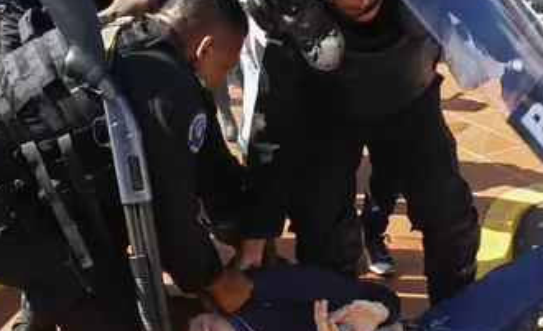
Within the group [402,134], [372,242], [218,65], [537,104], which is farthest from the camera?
[372,242]

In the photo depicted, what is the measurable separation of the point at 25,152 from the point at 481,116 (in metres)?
3.58

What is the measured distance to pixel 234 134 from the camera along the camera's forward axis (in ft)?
15.1

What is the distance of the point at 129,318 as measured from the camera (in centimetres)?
196

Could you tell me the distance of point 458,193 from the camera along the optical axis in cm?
240

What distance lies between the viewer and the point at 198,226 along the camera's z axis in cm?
179

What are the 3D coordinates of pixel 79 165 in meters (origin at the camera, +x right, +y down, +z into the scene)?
(-0.45, 0.00, 1.76)

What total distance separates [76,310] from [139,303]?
0.24 meters

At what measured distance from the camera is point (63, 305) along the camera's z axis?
6.30ft

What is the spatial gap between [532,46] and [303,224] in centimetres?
103

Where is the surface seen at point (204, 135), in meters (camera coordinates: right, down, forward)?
(-0.17, -0.08, 1.93)

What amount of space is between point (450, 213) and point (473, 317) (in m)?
0.33

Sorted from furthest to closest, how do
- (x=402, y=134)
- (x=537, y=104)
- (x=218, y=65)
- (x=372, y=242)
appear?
(x=372, y=242), (x=402, y=134), (x=218, y=65), (x=537, y=104)

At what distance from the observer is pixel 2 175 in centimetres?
184

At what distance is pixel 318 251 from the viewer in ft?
8.10

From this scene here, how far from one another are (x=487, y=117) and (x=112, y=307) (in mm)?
3386

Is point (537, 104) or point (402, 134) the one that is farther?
point (402, 134)

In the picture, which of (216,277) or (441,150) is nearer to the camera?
(216,277)

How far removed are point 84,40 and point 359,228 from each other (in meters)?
1.23

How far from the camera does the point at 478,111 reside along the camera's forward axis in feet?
16.0

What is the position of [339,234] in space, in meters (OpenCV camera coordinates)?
(0.21, 0.22, 2.45)

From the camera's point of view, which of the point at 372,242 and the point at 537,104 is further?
the point at 372,242

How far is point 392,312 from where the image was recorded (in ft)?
7.54
